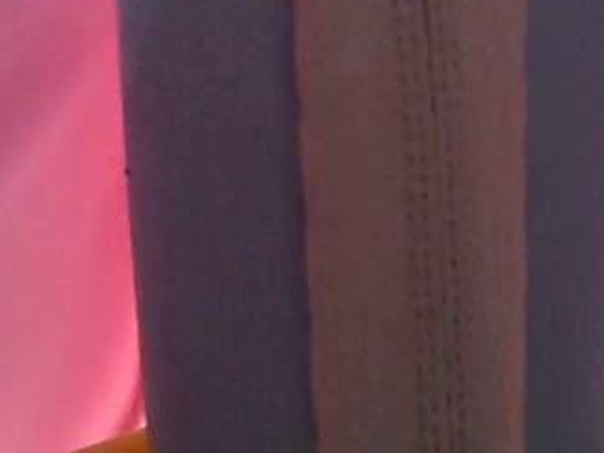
The distance between the camera and the blue book at (x=398, y=112) comes out to 5.4 cm.
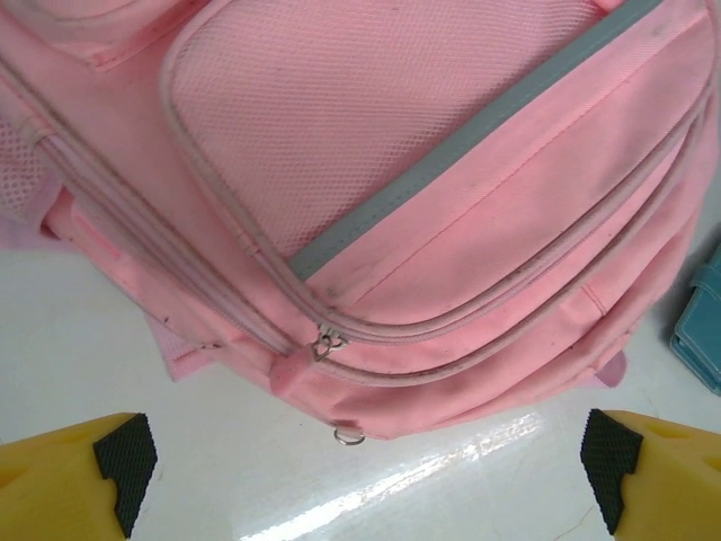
The distance between the camera and the bag at (x=428, y=169) comes out to 16.1 cm.
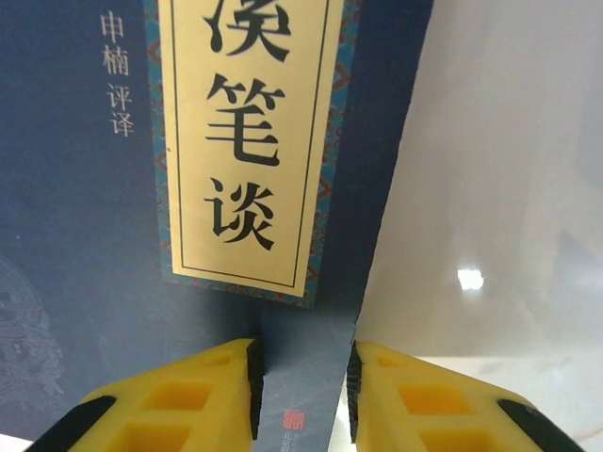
The distance between the camera and the yellow title label at (x=254, y=141) comes out to 7.0 cm.
